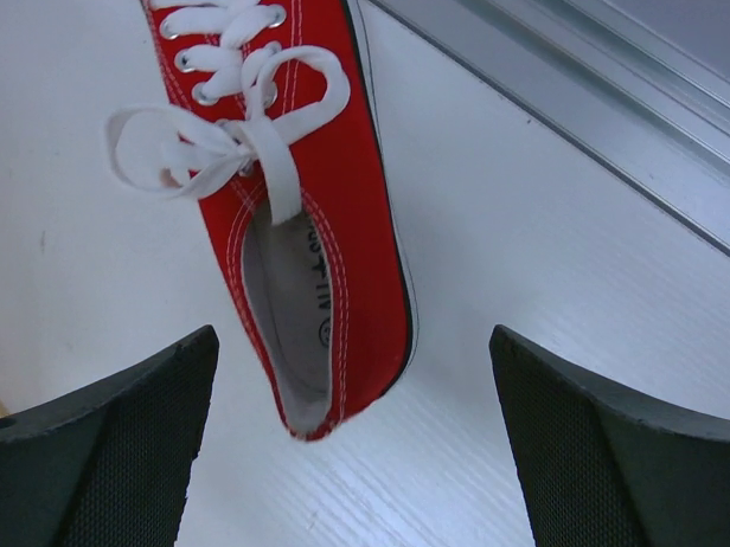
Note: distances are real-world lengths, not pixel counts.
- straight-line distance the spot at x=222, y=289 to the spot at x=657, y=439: 7.5 inches
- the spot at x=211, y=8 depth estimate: 7.8 inches
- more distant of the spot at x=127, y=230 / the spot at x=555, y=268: the spot at x=127, y=230
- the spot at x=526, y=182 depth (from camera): 7.9 inches
